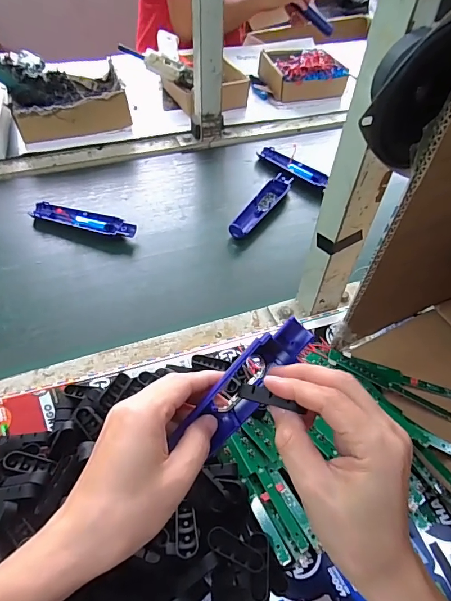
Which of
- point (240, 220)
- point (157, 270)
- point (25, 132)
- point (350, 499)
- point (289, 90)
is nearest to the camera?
point (350, 499)

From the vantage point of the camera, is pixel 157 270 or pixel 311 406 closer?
pixel 311 406

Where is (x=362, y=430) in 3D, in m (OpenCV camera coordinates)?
(0.080, 0.075, 0.237)

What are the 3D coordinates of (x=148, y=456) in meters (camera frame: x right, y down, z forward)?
(-0.047, 0.094, 0.248)

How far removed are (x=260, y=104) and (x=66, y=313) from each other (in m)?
0.67

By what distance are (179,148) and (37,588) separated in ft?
2.41

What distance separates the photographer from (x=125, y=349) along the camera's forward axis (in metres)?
0.49

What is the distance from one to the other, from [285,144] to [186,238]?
318 millimetres

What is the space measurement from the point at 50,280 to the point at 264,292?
0.30 meters

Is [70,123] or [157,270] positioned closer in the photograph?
[157,270]

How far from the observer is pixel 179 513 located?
1.129 ft

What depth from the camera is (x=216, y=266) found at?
1.991ft

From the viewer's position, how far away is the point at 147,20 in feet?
3.89

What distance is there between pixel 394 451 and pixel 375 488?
0.02 m

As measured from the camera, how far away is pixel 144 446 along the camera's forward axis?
9.78 inches

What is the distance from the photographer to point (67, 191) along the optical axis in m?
0.70

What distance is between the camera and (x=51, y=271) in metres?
0.58

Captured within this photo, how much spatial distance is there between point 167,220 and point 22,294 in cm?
24.4

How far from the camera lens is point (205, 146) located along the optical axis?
80.8cm

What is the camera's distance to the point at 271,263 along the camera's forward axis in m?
0.62

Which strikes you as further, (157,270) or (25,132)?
(25,132)

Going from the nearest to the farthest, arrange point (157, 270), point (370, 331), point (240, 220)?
1. point (370, 331)
2. point (157, 270)
3. point (240, 220)

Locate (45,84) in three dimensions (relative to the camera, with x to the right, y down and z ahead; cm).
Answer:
(-33.3, -40.2, 75.9)
